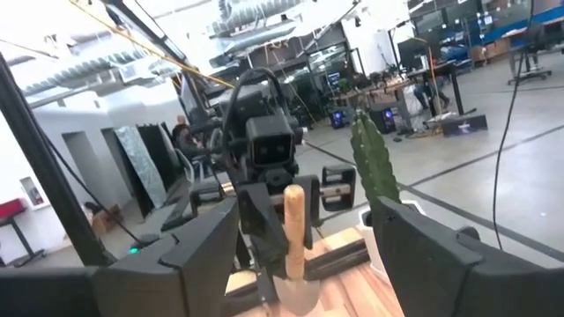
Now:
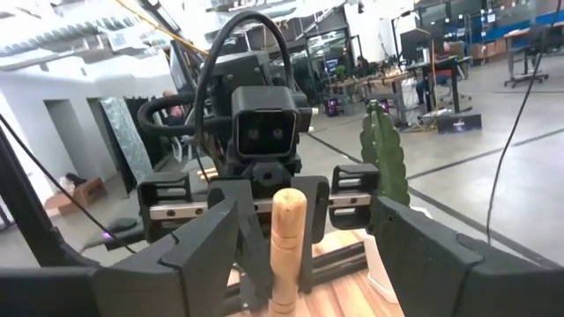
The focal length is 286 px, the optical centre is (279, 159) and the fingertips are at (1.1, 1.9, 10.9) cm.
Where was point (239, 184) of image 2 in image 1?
[258, 186]
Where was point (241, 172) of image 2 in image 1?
[257, 177]
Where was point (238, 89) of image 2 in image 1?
[250, 119]
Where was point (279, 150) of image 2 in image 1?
[282, 159]
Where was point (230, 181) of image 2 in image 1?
[252, 184]
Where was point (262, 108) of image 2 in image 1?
[268, 133]
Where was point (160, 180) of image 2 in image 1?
[203, 187]
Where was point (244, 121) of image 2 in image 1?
[257, 142]
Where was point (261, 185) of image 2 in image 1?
[272, 185]
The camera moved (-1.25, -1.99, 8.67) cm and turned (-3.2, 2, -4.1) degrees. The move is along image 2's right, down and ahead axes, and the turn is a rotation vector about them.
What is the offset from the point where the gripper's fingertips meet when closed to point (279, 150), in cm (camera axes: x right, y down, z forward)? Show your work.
Match in image 1: (282, 159)
Lens distortion: small
With the camera's turn undone = (282, 159) rotated by (3.2, -2, 4.1) degrees = (273, 143)
Disparity in y = 143 − 150 = -7 px, too small to triangulate
Depth ≈ 23.3 cm
Right of the camera = (x − centre x) × depth ÷ focal length = (279 − 279) × 23.3 ÷ 286 = 0.0 cm
Down from the camera = (y − centre y) × depth ÷ focal length = (150 − 159) × 23.3 ÷ 286 = -0.7 cm
Offset = (right, down, depth) − fingertips = (0.0, -0.7, 23.3) − (1.1, 1.9, 10.9) = (-1.1, -2.6, 12.4) cm
Between the fingers? no
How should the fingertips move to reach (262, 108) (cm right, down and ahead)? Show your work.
Match in image 1: (268, 133)
Lens distortion: small
With the camera's turn undone = (268, 133) rotated by (3.2, -2, 4.1) degrees = (260, 116)
Disparity in y = 116 − 108 = 8 px, too small to triangulate
Depth ≈ 20.2 cm
Right of the camera = (x − centre x) × depth ÷ focal length = (262 − 279) × 20.2 ÷ 286 = -1.2 cm
Down from the camera = (y − centre y) × depth ÷ focal length = (108 − 159) × 20.2 ÷ 286 = -3.6 cm
Offset = (right, down, depth) − fingertips = (-1.2, -3.6, 20.2) − (1.1, 1.9, 10.9) = (-2.3, -5.5, 9.3) cm
Between the fingers? no
